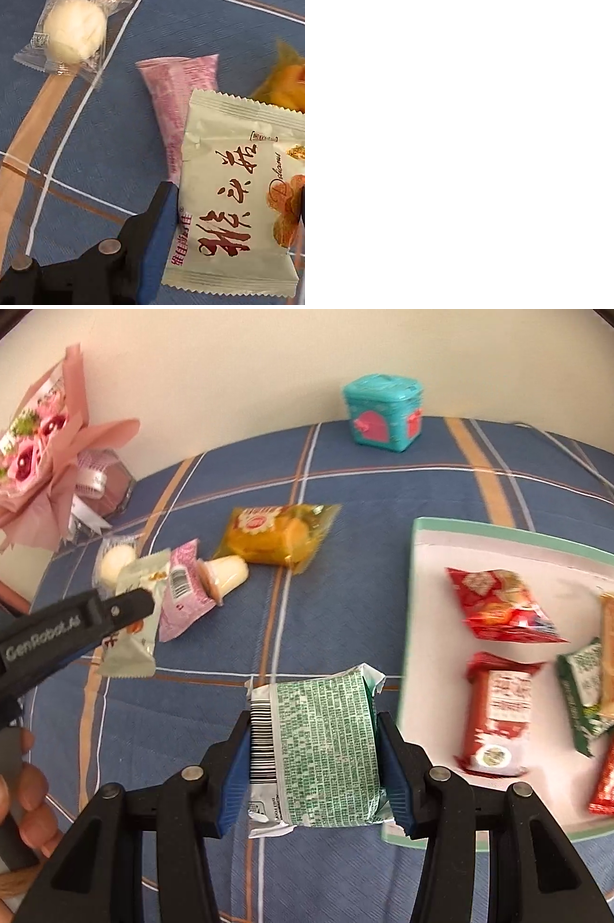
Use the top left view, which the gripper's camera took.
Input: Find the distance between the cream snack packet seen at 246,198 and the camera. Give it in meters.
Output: 0.116 meters.
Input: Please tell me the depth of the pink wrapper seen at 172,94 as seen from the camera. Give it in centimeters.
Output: 20.7 centimeters.
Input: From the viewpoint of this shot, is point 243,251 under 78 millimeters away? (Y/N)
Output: N.
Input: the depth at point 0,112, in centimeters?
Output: 24.8 centimeters.
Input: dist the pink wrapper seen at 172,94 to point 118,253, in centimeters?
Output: 14.3 centimeters.
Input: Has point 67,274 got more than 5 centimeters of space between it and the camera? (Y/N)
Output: Y.
